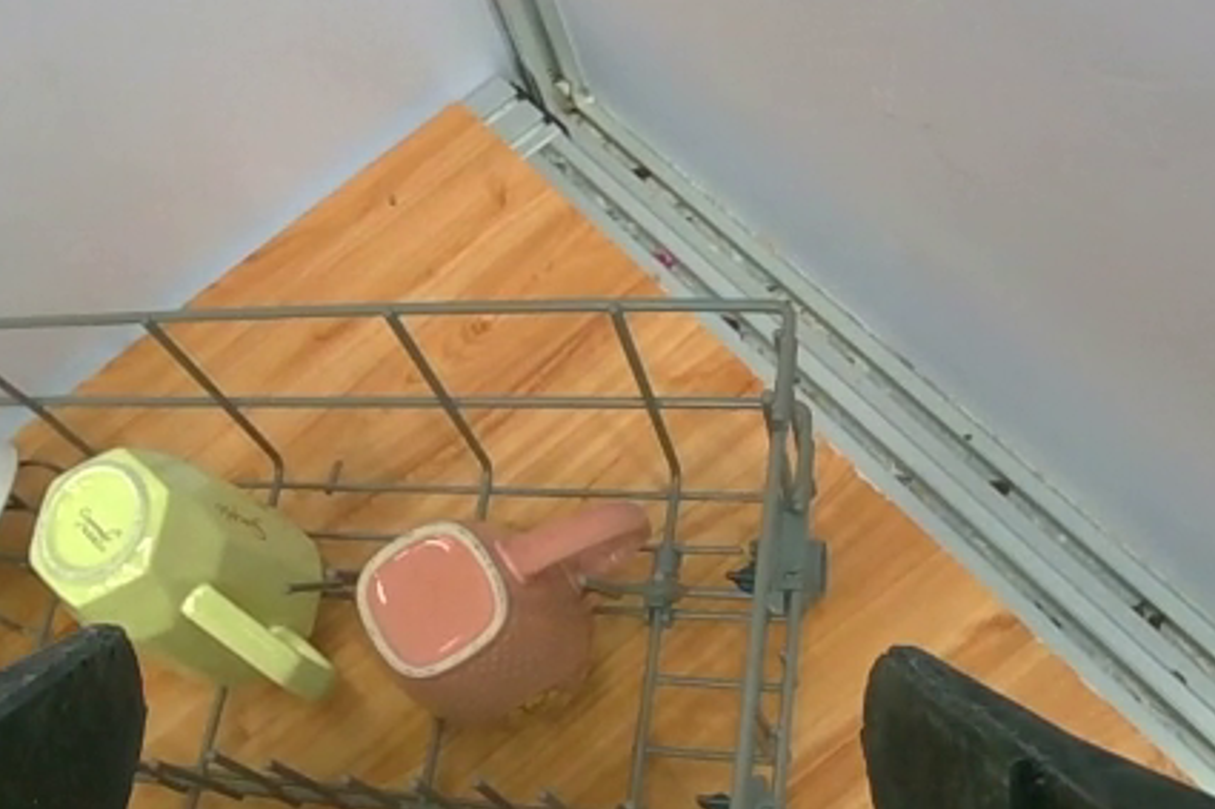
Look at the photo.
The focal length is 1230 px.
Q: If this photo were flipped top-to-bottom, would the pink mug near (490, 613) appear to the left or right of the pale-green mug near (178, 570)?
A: right
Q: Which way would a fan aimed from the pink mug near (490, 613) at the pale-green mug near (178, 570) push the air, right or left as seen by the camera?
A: left
